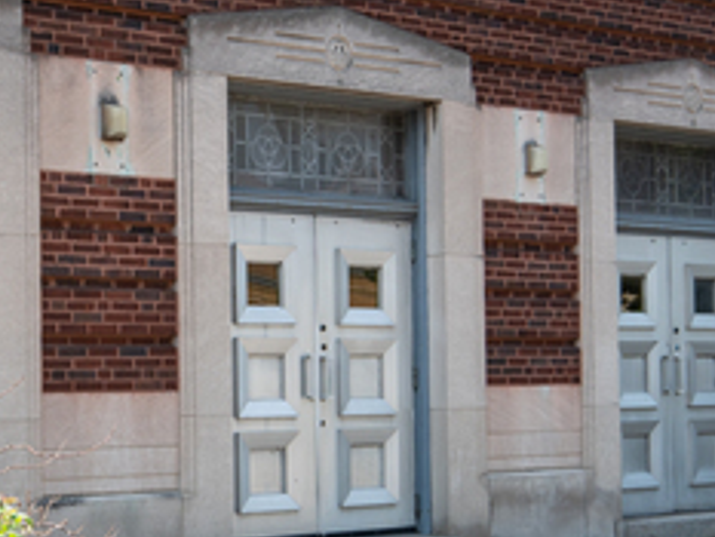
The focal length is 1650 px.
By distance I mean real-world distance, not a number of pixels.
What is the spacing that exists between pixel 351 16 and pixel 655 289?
396cm

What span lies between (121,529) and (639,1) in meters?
6.52

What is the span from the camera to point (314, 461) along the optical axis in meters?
11.9

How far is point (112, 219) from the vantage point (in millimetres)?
10761

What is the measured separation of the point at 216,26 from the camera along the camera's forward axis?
37.2 ft

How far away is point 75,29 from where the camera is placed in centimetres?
1073

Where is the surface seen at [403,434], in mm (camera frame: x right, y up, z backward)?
(344, -1249, -12406)

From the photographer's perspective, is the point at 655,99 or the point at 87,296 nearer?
the point at 87,296

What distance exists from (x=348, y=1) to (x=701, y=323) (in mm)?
4607

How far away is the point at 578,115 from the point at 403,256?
207cm

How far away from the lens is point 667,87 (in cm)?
1411

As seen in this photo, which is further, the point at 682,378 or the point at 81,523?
the point at 682,378

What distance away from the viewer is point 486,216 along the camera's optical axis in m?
12.8

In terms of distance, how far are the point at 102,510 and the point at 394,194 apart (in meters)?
3.61

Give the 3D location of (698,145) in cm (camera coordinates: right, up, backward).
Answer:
(302, 109, -1486)

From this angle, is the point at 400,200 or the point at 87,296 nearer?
the point at 87,296

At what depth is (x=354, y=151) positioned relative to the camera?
12.5m

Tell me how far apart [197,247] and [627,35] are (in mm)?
4685

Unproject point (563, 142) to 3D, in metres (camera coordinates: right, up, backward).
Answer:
(1.64, 1.01, -13.36)

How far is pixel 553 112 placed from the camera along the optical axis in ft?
43.7

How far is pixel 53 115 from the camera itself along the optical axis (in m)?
10.6
